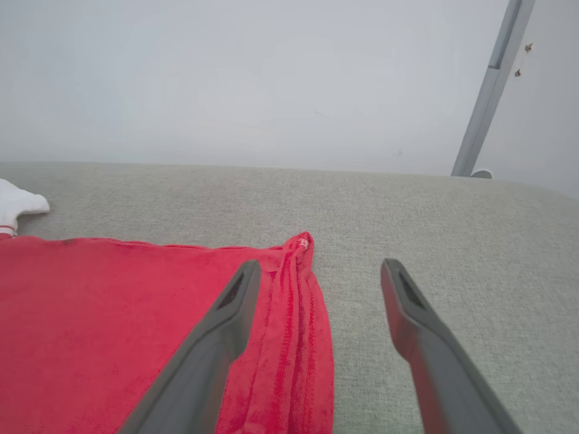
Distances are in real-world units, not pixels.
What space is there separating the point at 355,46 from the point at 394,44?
56 millimetres

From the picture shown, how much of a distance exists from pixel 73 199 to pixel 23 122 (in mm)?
356

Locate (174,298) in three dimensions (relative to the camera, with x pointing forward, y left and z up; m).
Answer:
(0.227, 0.083, -0.059)

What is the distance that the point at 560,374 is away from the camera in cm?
17.3

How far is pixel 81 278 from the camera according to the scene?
244 millimetres

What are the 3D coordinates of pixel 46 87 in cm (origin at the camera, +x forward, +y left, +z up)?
(51.6, 40.1, 21.4)

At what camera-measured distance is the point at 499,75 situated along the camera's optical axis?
459mm

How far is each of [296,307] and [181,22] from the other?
1.441ft

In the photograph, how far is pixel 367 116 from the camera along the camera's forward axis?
493 mm

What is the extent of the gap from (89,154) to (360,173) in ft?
1.692

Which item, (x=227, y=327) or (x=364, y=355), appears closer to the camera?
(x=227, y=327)

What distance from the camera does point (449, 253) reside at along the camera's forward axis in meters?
0.254

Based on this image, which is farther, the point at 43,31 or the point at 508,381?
the point at 43,31

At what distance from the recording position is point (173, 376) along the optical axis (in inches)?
2.57

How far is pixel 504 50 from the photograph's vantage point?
17.21 inches

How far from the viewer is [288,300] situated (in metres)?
0.213

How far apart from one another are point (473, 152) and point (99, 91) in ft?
2.166

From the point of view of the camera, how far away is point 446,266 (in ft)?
0.795

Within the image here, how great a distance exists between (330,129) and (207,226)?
313 mm

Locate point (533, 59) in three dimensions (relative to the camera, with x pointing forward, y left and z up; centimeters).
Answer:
(45.4, -40.1, 26.0)

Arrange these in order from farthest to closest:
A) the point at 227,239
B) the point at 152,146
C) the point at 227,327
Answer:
1. the point at 152,146
2. the point at 227,239
3. the point at 227,327

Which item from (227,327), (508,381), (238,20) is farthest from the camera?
(238,20)
